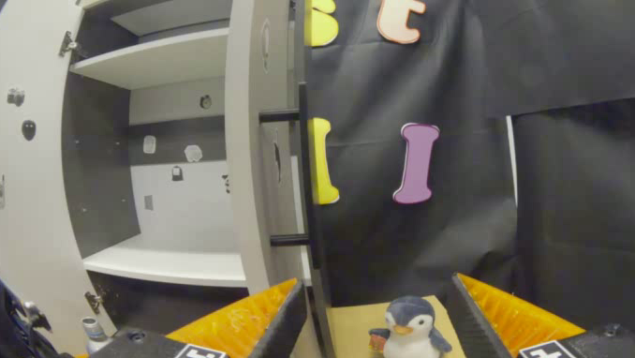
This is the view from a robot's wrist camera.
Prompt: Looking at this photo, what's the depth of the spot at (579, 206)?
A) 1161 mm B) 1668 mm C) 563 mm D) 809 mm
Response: C

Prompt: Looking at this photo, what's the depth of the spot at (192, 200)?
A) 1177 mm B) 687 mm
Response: B

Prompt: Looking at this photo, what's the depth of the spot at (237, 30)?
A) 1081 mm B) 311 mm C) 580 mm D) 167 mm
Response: D

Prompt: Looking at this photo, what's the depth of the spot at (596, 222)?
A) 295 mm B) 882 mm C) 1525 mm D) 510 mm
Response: D

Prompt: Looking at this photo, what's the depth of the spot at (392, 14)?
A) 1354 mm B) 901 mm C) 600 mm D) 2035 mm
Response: B

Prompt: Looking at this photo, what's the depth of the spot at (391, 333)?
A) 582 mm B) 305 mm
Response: A

